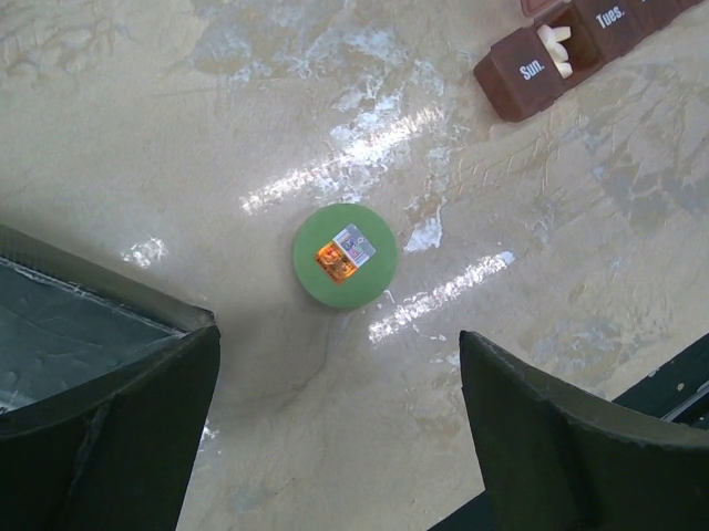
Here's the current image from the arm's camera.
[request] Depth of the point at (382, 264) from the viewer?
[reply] approx. 205 mm
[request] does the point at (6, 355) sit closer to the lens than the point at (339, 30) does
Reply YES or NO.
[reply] YES
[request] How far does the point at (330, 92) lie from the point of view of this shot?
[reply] approx. 216 mm
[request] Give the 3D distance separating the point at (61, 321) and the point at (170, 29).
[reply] approx. 142 mm
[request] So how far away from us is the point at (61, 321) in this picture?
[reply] approx. 146 mm
